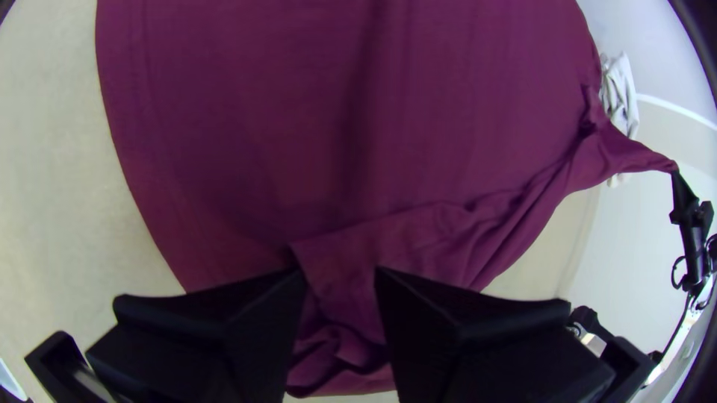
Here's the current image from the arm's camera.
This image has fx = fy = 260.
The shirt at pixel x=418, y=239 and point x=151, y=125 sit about 13.7 cm from each other.
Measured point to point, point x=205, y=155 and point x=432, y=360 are 10.0 cm apart.
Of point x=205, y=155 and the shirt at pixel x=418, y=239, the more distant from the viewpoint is the shirt at pixel x=418, y=239.
